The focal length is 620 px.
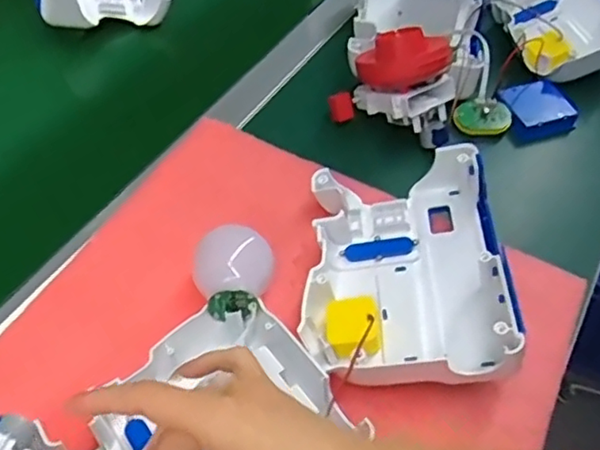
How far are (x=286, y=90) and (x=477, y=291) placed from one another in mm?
402

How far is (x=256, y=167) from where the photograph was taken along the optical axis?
1.746 ft

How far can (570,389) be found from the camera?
1223 mm

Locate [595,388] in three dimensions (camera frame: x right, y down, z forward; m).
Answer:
(0.584, 0.324, 1.223)

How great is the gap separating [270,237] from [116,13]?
34.1 centimetres

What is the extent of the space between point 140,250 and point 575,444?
100.7 centimetres

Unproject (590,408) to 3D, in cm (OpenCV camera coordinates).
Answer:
(56.5, 35.7, 120.2)

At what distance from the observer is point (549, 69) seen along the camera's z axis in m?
0.62

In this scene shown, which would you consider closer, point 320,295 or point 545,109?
point 320,295

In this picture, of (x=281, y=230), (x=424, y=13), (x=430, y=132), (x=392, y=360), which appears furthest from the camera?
(x=424, y=13)

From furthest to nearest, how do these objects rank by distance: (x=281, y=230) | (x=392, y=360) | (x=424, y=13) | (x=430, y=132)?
(x=424, y=13), (x=430, y=132), (x=281, y=230), (x=392, y=360)

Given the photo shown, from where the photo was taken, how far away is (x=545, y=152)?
60.6cm

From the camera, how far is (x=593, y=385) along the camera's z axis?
1.23 m

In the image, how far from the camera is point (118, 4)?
67.9 cm

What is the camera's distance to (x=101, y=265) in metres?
0.48

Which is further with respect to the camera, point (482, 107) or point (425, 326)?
point (482, 107)

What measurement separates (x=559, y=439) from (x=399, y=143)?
0.83 m

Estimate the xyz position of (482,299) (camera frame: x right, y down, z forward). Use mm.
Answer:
(128, 52, 434)

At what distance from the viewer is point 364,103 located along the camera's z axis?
59.4cm

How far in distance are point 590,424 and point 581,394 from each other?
0.06m

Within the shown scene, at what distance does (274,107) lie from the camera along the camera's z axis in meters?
0.76

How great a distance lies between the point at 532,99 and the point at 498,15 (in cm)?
13.0

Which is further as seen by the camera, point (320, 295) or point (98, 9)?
point (98, 9)
